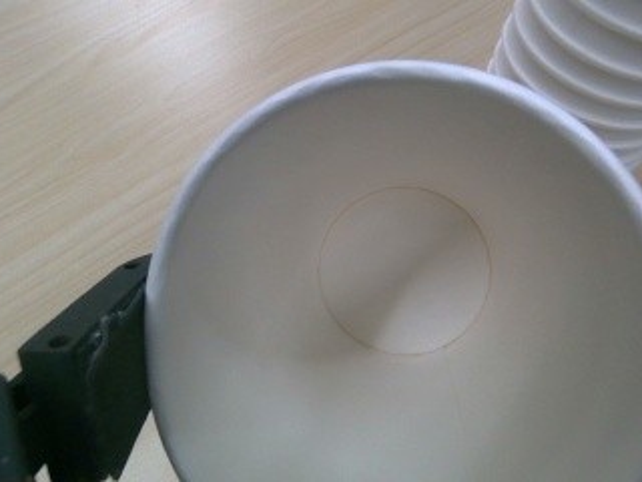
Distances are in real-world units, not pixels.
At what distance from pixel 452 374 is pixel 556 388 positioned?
24mm

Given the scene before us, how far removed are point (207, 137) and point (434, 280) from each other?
19.6cm

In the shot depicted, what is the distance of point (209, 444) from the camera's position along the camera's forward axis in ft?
0.267

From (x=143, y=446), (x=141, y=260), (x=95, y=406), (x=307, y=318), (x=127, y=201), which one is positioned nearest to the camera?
(x=95, y=406)

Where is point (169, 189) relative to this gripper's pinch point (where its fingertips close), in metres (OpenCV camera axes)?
(-0.097, -0.036, 0.134)

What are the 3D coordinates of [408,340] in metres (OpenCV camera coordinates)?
(0.023, 0.026, 0.115)

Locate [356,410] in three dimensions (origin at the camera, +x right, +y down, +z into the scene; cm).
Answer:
(0.8, 3.8, 9.8)

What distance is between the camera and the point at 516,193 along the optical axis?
84mm

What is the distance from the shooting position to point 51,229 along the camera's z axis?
0.775 ft

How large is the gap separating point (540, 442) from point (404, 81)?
0.071 metres

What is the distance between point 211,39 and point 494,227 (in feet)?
0.899

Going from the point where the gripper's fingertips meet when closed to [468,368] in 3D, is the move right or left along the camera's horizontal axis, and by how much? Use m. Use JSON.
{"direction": "right", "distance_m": 0.022}

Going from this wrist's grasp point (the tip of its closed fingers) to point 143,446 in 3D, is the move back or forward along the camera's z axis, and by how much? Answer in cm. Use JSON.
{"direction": "forward", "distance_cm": 7.7}

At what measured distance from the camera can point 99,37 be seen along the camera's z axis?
0.303 m

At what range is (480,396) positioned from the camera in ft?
0.309

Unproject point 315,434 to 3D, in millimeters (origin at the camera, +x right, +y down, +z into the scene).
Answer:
(-1, 41, 92)

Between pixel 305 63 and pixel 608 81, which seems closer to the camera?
pixel 608 81

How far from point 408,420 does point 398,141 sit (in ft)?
0.200

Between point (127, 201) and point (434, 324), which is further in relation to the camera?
point (127, 201)

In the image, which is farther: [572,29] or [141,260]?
[572,29]

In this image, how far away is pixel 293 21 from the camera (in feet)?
1.021

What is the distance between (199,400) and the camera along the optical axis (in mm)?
83

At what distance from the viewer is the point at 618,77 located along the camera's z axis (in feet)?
0.510

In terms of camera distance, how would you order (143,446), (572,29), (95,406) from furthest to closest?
1. (143,446)
2. (572,29)
3. (95,406)

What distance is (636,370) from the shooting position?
2.71 inches

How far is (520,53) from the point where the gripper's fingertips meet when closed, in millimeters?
127

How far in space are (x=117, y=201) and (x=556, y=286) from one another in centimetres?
22.8
